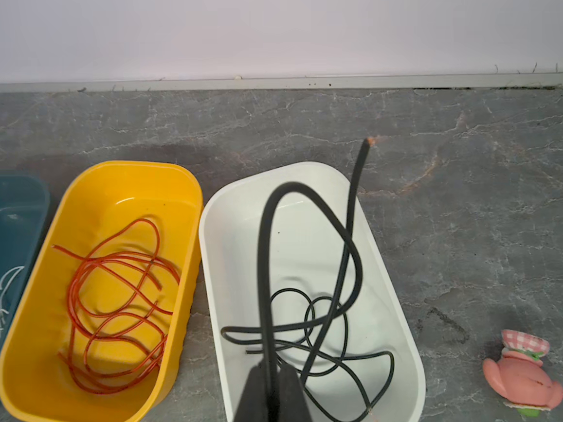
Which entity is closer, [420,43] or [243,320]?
[243,320]

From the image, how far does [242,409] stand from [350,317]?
0.953ft

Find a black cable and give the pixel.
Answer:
[264,271]

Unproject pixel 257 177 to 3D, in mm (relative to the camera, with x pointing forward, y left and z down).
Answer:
(347, 26, -34)

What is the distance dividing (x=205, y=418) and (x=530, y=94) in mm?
534

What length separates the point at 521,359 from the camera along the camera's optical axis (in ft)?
0.990

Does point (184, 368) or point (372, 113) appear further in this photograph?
point (372, 113)

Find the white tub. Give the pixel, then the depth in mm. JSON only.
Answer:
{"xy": [384, 290], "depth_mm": 302}

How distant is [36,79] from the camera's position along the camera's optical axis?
546 mm

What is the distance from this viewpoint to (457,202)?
0.389 meters

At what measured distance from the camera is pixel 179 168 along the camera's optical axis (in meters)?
0.359

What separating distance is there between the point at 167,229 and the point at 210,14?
0.272 meters

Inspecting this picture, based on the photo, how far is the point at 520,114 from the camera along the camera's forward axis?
427 millimetres

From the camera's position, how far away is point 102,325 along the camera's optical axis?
0.353 m

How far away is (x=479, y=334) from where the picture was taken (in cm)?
33.6

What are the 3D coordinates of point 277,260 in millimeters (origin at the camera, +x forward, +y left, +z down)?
(376, 5, 52)

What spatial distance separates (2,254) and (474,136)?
2.033ft

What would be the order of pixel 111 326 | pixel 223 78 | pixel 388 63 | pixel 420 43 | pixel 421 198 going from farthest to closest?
pixel 223 78, pixel 388 63, pixel 420 43, pixel 421 198, pixel 111 326

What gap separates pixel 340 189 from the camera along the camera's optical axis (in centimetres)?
34.6
